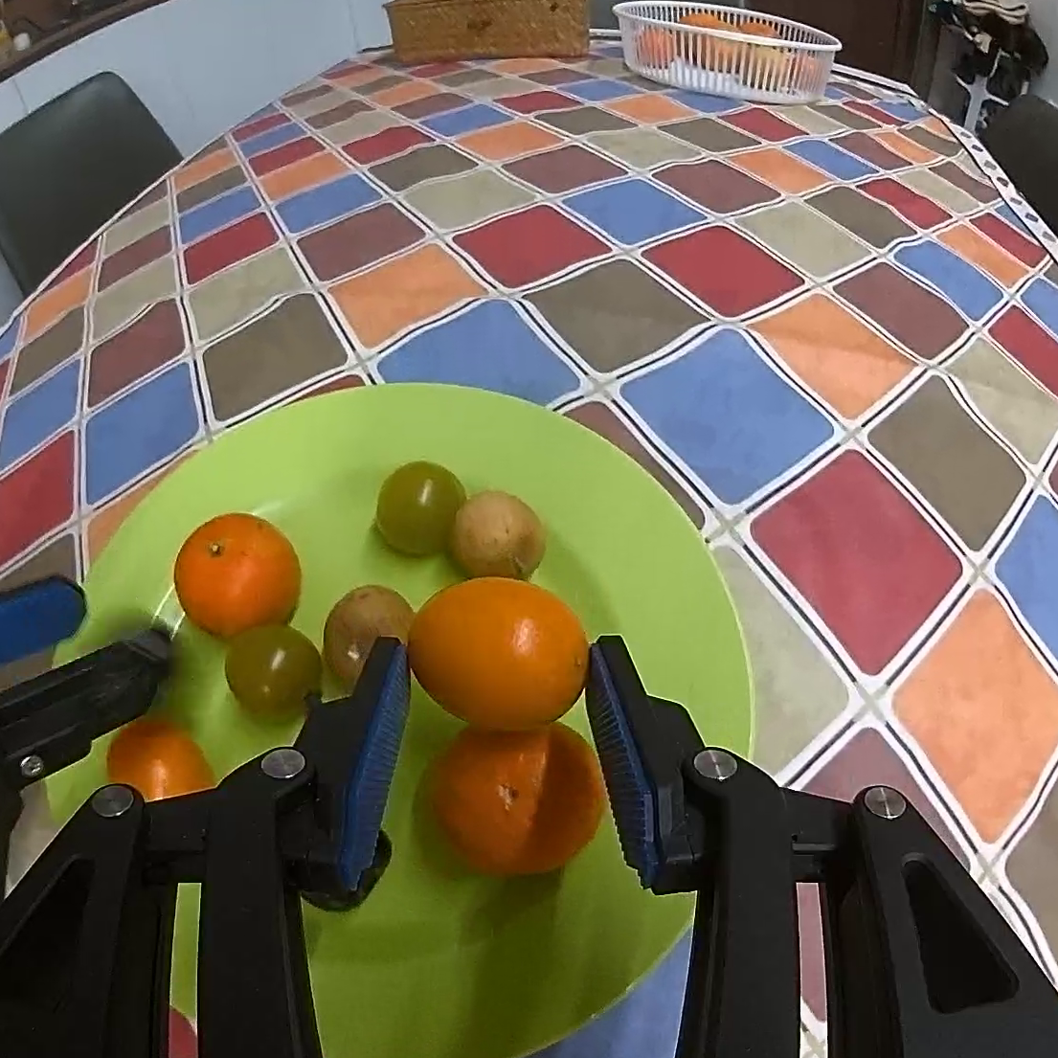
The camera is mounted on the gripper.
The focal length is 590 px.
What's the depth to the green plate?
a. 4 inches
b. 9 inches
a. 4 inches
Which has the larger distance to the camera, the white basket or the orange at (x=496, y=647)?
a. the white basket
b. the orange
a. the white basket
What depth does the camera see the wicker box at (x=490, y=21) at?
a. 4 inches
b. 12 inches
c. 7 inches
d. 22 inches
d. 22 inches
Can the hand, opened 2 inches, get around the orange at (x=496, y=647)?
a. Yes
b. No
a. Yes
